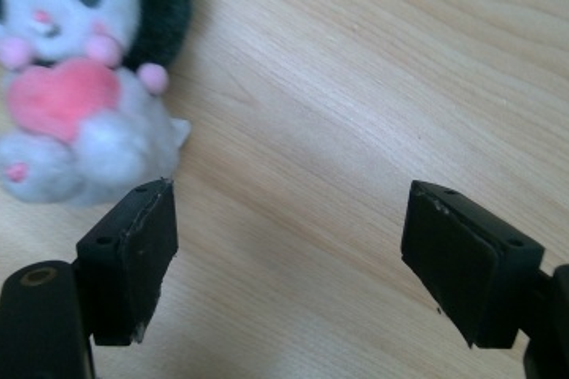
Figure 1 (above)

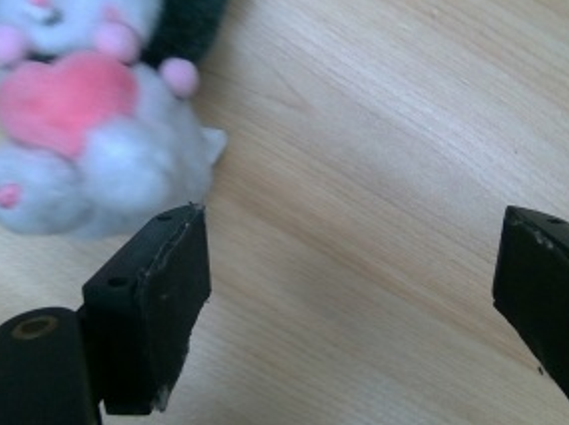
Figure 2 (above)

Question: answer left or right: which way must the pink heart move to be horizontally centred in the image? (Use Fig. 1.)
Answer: Right.

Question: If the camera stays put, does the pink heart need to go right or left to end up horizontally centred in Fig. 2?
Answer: Right.

